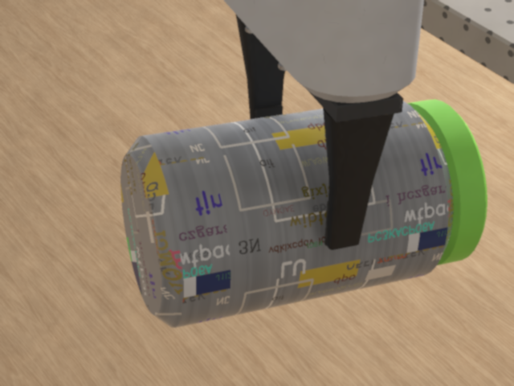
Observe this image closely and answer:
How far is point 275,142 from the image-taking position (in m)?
0.38

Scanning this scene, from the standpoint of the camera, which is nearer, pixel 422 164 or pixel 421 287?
pixel 422 164

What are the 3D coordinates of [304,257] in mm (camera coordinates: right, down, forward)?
(17, 23, 371)

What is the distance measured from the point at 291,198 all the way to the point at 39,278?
1.51m

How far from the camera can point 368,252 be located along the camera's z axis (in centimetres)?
38.1

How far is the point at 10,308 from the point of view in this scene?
5.767 ft

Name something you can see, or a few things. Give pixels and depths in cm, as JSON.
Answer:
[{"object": "jar", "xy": [268, 211], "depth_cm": 36.3}]

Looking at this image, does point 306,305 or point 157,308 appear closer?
point 157,308

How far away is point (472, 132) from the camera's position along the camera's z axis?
2130mm

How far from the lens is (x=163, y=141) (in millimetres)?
373

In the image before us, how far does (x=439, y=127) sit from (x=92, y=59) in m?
2.01

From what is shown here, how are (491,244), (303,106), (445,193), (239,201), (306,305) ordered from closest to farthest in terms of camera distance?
(239,201) → (445,193) → (306,305) → (491,244) → (303,106)

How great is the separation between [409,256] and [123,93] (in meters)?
1.90

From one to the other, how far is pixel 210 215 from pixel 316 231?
0.04 meters

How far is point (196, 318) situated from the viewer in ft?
1.23

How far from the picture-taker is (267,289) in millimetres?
374

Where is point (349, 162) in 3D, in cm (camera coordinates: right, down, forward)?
(3.1, -1.0, 34.1)

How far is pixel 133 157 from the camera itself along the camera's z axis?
14.75 inches
